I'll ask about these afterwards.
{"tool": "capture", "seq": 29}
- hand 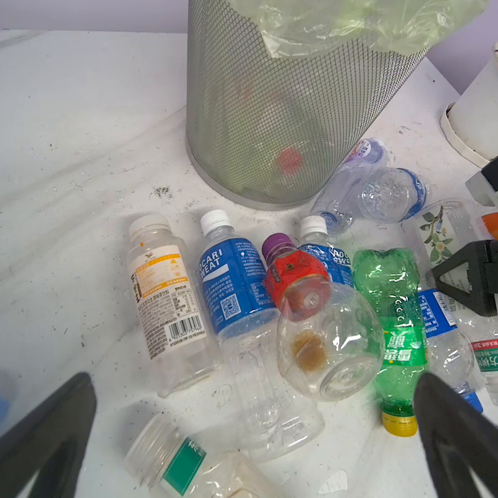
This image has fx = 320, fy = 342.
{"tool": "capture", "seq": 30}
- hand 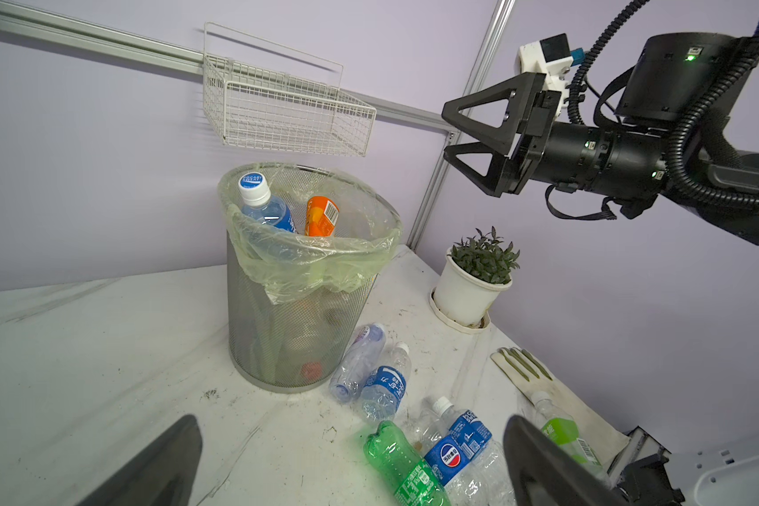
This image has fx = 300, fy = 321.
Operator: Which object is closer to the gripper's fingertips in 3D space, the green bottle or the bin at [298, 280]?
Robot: the bin
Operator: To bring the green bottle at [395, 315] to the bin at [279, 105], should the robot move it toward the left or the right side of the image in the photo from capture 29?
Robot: left
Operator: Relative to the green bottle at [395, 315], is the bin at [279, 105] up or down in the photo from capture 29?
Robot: up
